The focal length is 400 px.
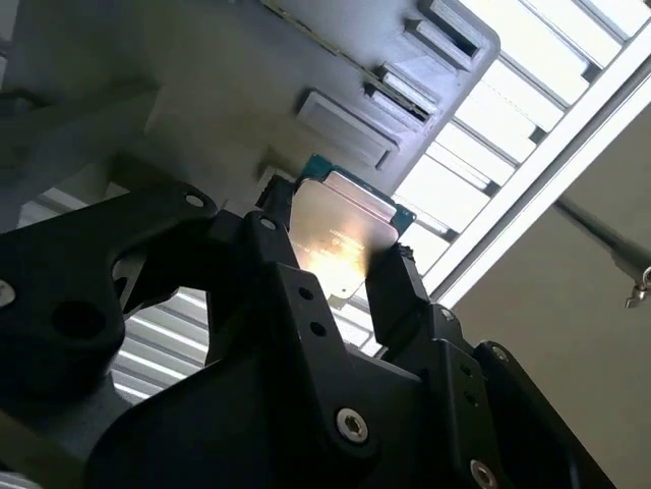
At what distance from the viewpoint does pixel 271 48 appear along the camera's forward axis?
208 mm

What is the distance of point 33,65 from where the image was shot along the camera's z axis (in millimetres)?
212

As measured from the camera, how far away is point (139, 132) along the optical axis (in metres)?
0.22

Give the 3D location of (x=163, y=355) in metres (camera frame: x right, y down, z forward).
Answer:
(-0.130, 0.089, 0.321)

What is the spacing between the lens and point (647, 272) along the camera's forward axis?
38.2 cm

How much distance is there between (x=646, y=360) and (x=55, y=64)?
1.85 meters

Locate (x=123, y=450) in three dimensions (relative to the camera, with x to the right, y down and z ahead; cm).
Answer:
(-2.6, 2.7, 5.2)

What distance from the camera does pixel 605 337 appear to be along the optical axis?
54.05 inches

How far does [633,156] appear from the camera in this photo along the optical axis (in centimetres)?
108.9

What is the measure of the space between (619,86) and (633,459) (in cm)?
218.1

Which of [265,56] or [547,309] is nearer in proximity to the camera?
[265,56]

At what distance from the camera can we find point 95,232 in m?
0.08

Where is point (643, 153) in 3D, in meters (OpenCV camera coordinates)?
(0.867, -0.246, 1.083)

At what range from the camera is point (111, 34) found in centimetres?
20.4

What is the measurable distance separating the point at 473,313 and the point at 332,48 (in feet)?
4.16

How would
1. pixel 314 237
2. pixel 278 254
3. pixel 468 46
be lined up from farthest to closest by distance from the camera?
pixel 468 46
pixel 314 237
pixel 278 254

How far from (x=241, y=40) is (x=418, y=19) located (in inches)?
3.50

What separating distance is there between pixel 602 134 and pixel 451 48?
0.12 m

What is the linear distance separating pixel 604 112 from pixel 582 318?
1342mm

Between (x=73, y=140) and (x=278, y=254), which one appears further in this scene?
(x=73, y=140)

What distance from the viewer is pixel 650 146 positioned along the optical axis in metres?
1.07

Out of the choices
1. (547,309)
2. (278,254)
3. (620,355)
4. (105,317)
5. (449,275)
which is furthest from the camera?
(620,355)

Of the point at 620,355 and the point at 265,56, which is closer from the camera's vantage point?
the point at 265,56
